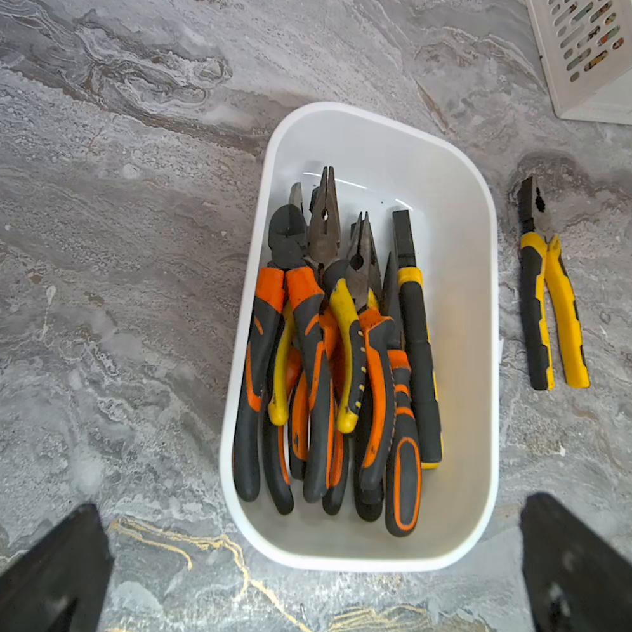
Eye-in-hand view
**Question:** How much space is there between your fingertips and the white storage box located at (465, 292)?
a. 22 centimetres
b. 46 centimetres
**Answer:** a

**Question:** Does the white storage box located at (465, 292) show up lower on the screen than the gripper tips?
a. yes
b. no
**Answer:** b

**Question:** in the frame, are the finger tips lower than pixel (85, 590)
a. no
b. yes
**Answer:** a

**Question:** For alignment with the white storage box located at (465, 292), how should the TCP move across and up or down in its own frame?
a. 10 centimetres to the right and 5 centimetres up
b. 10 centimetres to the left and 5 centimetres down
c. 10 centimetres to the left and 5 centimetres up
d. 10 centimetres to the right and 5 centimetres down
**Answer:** d

